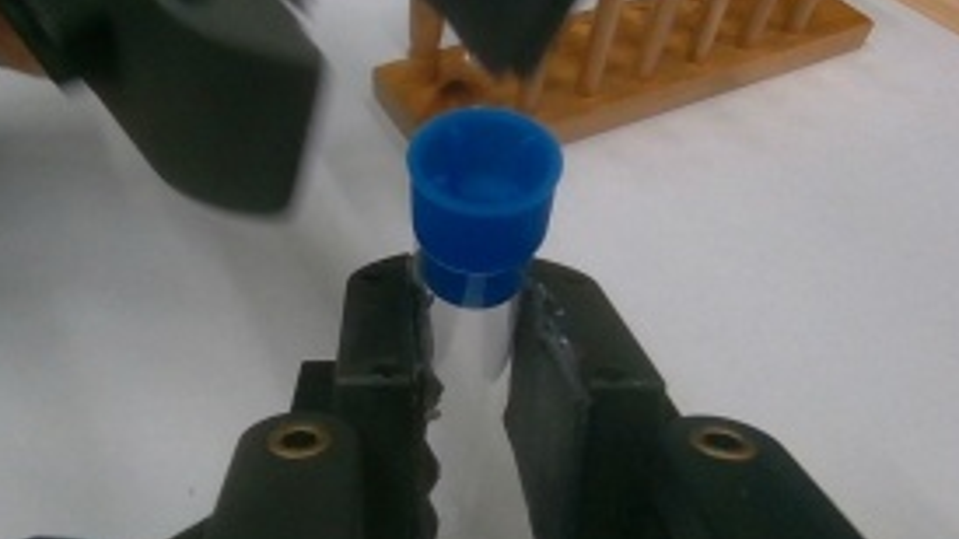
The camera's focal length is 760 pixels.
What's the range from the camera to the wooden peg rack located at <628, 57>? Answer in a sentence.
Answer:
The estimated depth of the wooden peg rack located at <628, 57> from the camera is 343 millimetres.
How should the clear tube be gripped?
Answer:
Grip it gently and keep it upright so that it doesn't crack or slip.
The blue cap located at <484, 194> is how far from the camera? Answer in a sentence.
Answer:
The blue cap located at <484, 194> has a depth from the camera of 69 millimetres.
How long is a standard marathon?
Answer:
A standard marathon is about 42.2 kilometres long.
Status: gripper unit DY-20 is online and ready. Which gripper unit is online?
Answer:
Gripper unit DY-20 is online.
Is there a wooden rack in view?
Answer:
Yes, there is a wooden rack at the top of the photo.
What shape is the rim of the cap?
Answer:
The rim of the cap is round.
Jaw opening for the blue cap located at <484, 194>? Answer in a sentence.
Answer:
The blue cap located at <484, 194> has a width of 12 millimetres.
